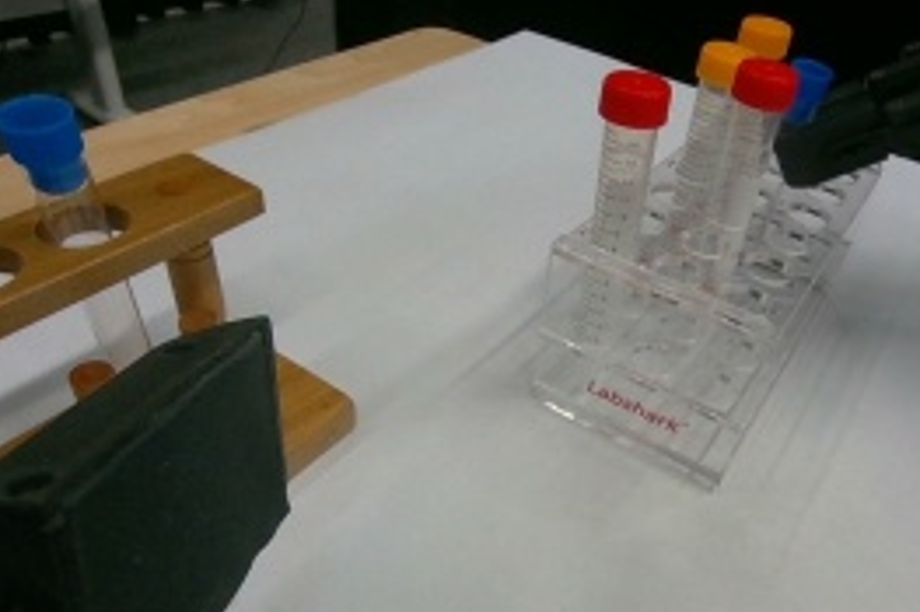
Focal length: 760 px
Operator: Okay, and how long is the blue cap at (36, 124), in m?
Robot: Roughly 0.023 metres at its longest.
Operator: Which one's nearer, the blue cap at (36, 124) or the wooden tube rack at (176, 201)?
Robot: The blue cap is in front.
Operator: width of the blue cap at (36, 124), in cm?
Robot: It's about 1.5 centimetres across.
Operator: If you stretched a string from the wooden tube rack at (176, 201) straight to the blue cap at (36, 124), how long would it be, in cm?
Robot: Approximately 4.7 centimetres.
